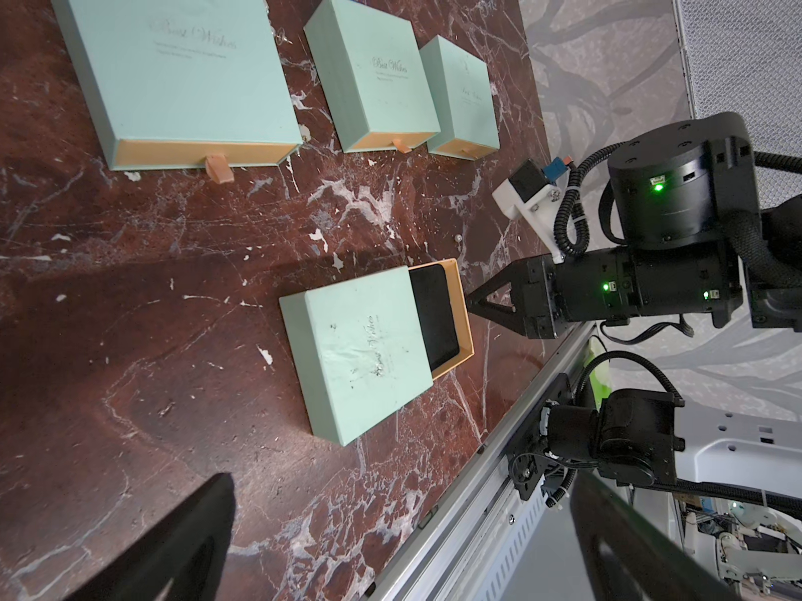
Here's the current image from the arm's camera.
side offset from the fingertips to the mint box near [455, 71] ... right 5.5 cm
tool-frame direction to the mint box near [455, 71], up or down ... up
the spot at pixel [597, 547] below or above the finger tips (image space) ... below
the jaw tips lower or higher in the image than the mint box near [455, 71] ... lower
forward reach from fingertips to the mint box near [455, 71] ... 34.1 cm
